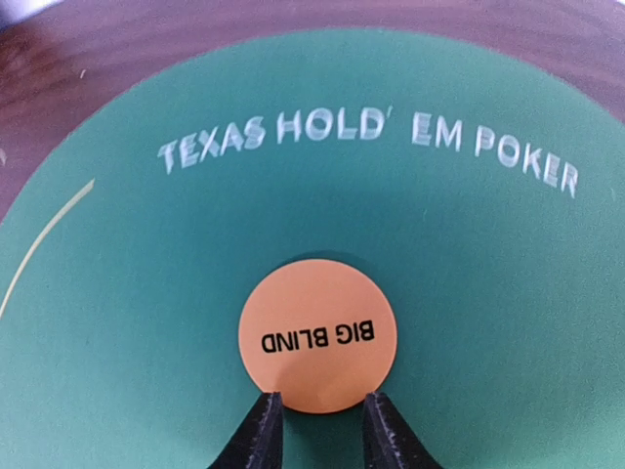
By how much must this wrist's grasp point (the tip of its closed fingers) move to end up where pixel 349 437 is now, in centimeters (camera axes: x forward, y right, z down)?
(0.2, 0.9, 1.2)

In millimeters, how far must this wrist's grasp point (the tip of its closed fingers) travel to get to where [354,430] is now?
14

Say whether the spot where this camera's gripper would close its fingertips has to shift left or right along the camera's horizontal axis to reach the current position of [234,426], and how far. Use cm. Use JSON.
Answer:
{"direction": "left", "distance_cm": 3.0}

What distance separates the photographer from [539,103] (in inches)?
4.34

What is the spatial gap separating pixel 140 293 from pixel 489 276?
0.123 metres

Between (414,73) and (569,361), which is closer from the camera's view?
(569,361)

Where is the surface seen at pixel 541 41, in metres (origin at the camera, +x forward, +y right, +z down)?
(0.118, 0.110, -0.094)

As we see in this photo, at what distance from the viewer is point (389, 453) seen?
6.6 cm

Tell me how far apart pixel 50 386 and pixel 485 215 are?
0.194 meters

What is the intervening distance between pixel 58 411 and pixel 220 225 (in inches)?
4.66

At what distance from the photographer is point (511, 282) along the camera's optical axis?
0.322ft

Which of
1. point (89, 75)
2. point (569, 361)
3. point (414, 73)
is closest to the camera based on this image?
point (569, 361)

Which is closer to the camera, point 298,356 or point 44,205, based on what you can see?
point 298,356

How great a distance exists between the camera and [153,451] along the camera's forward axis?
3.79 inches

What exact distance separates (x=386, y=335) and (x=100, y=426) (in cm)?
12.0

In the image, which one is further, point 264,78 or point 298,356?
point 264,78

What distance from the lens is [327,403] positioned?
9.2 centimetres

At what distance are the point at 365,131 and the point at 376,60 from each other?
3.5 cm

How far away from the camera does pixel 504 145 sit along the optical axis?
108mm

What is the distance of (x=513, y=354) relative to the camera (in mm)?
93

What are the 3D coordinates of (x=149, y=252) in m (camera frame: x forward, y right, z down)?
(0.112, -0.062, 0.007)

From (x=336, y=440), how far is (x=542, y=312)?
0.083 meters

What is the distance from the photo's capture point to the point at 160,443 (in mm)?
97

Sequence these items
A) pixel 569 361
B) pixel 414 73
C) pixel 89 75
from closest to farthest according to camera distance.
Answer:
1. pixel 569 361
2. pixel 414 73
3. pixel 89 75

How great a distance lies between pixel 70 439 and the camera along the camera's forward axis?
0.325 ft

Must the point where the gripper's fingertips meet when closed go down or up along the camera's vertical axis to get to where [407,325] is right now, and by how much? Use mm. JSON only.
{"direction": "up", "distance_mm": 25}

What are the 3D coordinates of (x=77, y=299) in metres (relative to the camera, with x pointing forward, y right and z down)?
(0.111, -0.100, 0.028)
